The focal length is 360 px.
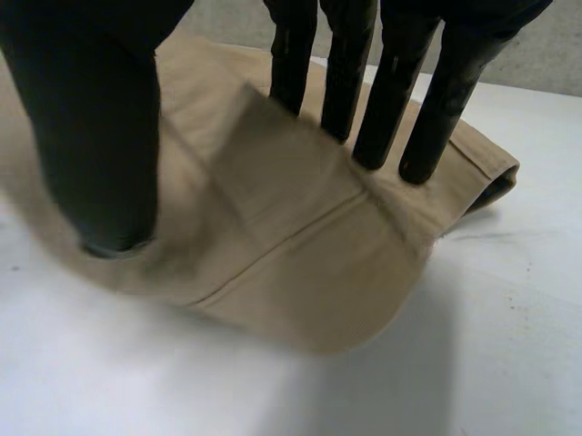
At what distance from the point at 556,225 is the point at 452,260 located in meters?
0.099

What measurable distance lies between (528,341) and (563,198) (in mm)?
173

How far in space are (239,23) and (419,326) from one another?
81.8 centimetres

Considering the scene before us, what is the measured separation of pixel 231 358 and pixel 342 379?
0.046 metres

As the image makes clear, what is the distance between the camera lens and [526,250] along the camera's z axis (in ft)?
0.732

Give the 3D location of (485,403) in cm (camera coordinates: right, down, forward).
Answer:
(7.7, 7.4, 13.9)

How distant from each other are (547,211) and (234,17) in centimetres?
76.7

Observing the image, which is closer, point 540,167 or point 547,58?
point 540,167

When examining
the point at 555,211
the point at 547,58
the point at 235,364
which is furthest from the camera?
the point at 547,58

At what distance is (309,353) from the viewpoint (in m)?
0.154

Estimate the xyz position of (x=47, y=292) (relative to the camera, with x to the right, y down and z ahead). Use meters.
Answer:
(-0.120, 0.039, 0.177)

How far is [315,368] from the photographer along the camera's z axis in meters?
0.148

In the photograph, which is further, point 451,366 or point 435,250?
point 435,250

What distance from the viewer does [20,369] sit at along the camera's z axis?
14.7 centimetres

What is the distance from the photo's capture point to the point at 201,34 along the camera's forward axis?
2.861 feet

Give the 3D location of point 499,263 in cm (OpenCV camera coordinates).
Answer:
(12.6, 2.9, 21.1)

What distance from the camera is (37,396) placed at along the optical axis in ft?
0.456

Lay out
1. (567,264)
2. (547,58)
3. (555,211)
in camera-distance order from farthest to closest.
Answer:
(547,58) > (555,211) > (567,264)

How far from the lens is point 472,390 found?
143 mm

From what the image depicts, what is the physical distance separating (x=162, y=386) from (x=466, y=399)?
12.0 centimetres

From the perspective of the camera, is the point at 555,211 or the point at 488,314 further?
the point at 555,211

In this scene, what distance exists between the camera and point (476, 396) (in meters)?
0.141

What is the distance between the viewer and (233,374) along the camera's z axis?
143 millimetres
